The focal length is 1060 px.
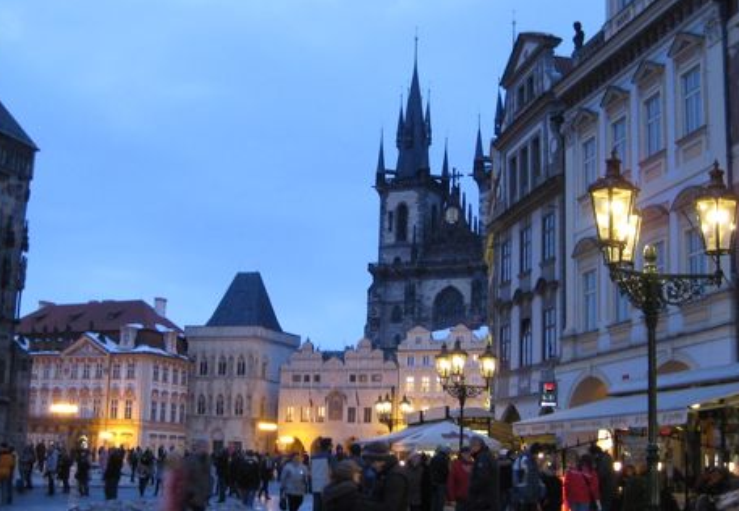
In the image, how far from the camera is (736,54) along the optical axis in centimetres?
2272

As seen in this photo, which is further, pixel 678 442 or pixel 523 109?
pixel 523 109

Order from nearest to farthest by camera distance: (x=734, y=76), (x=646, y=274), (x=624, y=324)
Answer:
1. (x=646, y=274)
2. (x=734, y=76)
3. (x=624, y=324)

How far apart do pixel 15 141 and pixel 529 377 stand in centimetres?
2821

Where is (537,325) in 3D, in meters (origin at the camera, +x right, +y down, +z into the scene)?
(5.42, 2.27, 33.87)

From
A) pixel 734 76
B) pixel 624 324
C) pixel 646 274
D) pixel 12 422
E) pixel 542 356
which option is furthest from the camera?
pixel 12 422

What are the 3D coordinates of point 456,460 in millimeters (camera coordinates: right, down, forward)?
(1461, 3417, 17608)

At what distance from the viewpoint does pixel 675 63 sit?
25155 mm

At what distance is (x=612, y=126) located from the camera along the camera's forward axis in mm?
28784

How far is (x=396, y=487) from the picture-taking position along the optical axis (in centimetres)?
949

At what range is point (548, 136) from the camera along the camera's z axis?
112ft

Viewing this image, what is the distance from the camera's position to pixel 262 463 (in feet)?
121

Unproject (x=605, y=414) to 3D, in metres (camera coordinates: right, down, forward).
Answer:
(4.45, 3.00, 19.79)

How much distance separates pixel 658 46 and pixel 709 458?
1042 cm

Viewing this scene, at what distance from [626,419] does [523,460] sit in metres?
1.99

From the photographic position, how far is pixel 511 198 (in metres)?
38.1

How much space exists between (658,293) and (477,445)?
442 cm

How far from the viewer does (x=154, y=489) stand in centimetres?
4482

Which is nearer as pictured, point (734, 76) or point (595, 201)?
point (595, 201)

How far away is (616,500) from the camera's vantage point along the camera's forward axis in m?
22.5

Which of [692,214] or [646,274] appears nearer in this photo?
[646,274]

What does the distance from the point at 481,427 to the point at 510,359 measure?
8738 millimetres

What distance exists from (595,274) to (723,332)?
6.91 metres
